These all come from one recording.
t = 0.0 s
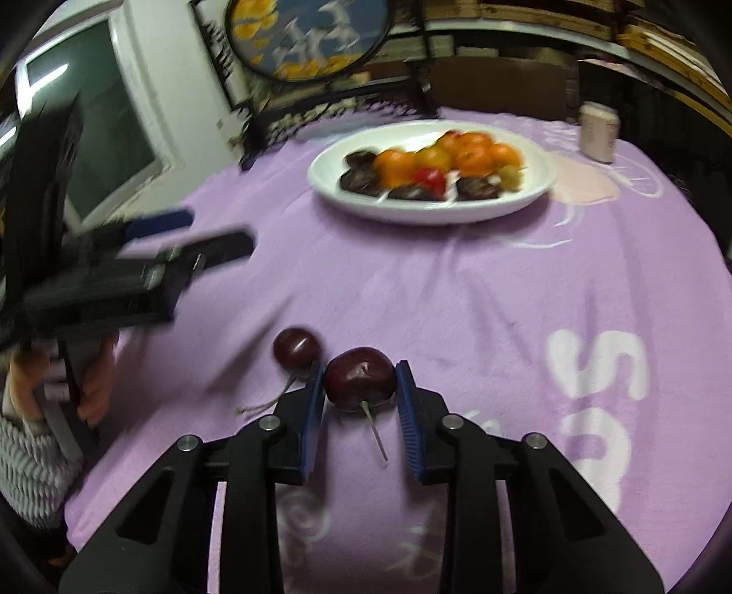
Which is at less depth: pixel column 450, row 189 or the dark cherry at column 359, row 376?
dark cherry at column 359, row 376

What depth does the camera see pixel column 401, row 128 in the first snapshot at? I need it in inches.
13.3

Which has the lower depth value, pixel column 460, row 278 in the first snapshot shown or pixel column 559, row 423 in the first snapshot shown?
pixel column 559, row 423 in the first snapshot shown

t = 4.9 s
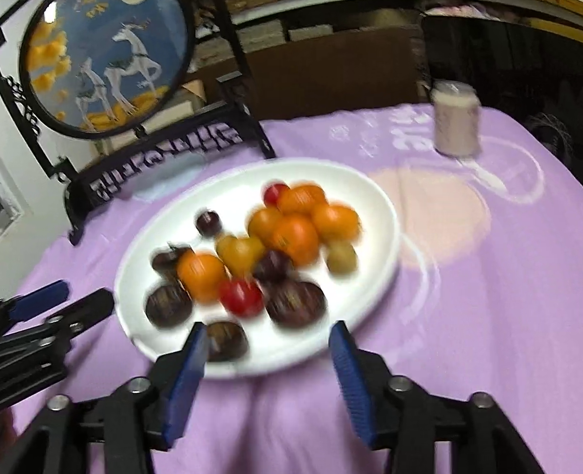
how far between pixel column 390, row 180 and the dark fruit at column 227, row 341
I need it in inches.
9.8

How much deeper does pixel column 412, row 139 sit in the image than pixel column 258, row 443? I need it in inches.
9.7

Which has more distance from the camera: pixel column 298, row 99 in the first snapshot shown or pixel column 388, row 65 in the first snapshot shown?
pixel column 388, row 65 in the first snapshot shown

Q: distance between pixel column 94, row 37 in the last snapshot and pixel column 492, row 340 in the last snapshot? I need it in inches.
23.0

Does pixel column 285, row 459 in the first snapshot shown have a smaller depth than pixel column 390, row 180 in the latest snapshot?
Yes

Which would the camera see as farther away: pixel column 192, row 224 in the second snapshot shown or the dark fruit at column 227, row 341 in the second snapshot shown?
pixel column 192, row 224 in the second snapshot shown

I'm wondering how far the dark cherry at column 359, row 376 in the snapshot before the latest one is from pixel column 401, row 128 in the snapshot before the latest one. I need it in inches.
14.1

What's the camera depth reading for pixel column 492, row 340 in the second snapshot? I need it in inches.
5.9

